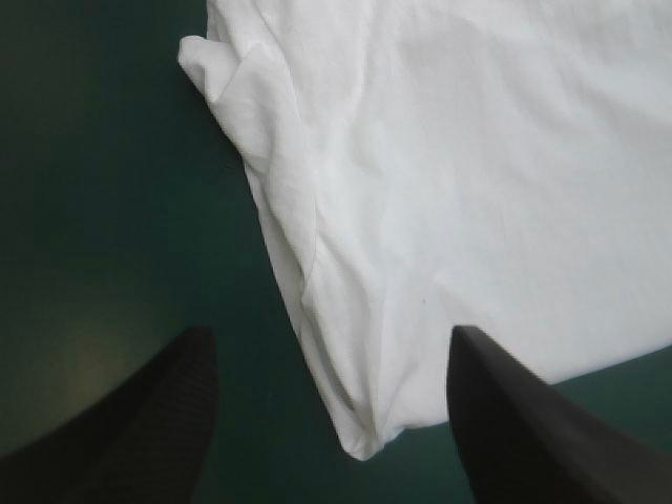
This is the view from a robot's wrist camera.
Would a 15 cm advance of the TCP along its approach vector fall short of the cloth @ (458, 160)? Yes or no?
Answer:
Yes.
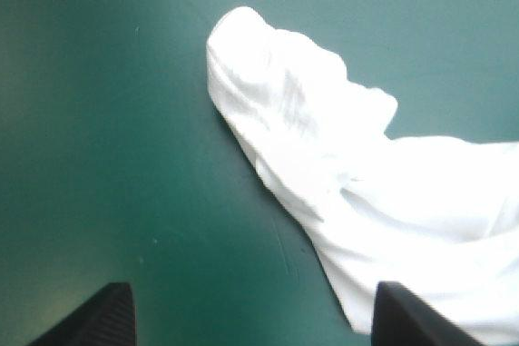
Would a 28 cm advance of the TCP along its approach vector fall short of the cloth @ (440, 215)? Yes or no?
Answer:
No.
